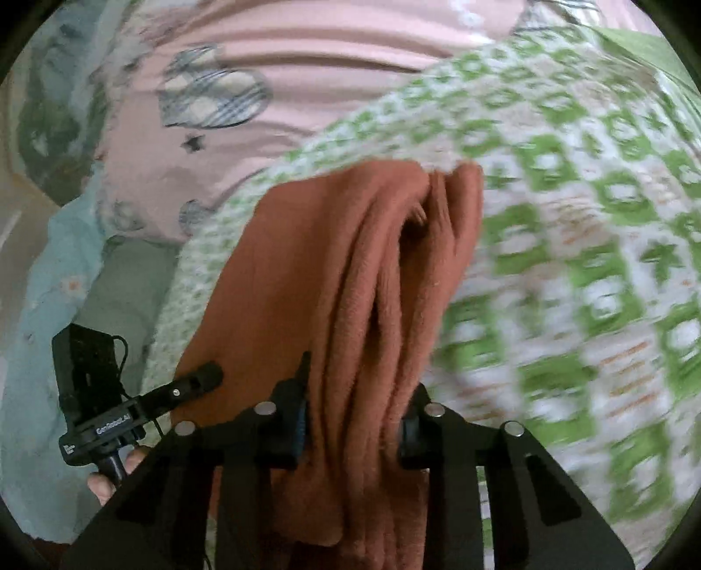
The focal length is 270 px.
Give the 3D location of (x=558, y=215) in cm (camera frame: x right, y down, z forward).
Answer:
(12.2, -4.2, 11.6)

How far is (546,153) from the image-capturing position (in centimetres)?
12.8

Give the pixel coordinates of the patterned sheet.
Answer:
(592, 246)

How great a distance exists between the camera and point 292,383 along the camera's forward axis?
90mm

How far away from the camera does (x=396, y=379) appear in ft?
0.27

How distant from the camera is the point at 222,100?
1.024 ft

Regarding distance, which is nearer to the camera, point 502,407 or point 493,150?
point 502,407

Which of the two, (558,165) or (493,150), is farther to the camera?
(493,150)

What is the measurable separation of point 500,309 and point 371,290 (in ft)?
0.28

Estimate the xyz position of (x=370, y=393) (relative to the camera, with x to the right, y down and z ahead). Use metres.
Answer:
(0.007, 0.033, 0.080)

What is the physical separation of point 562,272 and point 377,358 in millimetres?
109

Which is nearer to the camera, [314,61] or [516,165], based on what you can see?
[516,165]

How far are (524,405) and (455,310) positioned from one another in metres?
0.07

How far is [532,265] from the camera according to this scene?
0.12 metres

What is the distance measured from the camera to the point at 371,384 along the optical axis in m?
0.08

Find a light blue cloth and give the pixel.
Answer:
(48, 281)

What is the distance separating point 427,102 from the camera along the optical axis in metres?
0.24

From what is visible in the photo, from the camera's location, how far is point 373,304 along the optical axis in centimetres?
9.1

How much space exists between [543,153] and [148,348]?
83.1 cm
